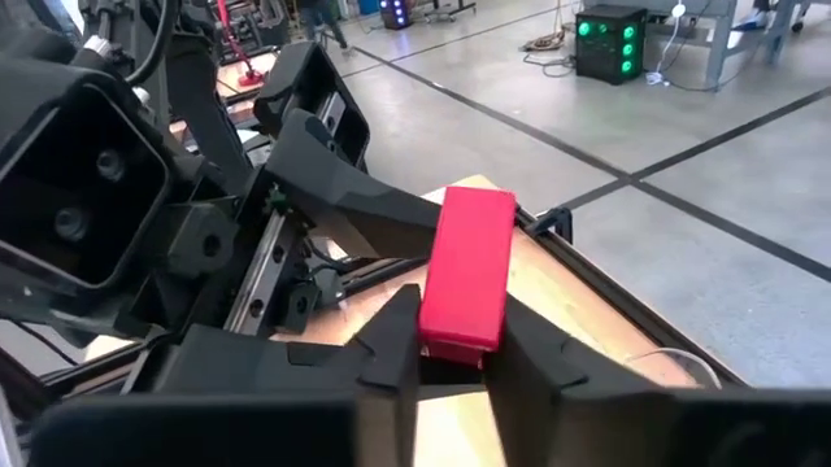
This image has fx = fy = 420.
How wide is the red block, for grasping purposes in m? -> 0.017 metres or so.
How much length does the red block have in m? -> Maybe 0.039 metres.
